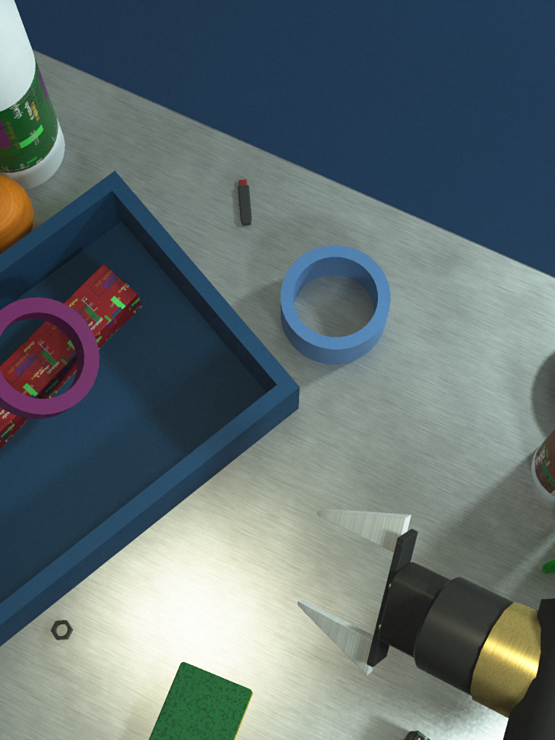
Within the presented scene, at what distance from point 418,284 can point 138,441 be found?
0.298m

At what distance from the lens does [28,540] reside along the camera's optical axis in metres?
1.141

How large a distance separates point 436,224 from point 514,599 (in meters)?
1.200

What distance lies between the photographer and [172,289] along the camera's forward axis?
1.205 metres

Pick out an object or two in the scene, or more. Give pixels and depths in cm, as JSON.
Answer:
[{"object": "plug", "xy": [244, 202], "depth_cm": 122.5}]

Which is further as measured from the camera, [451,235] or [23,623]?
[451,235]

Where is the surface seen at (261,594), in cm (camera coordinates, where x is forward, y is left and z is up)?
(113.1, 1.4, -19.6)

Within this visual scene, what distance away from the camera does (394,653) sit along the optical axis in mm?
1116

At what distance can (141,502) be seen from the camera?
1078 millimetres

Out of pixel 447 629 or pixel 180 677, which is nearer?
pixel 447 629

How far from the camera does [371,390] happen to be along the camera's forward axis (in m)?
1.181

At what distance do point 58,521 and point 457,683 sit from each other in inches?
16.54

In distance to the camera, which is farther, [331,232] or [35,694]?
[331,232]

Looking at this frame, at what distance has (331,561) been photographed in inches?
44.81

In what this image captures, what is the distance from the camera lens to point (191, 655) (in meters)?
1.117

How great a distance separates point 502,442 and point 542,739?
1.278ft

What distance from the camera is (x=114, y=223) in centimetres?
121.7

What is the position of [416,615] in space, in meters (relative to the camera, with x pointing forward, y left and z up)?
(0.904, -0.097, -0.171)
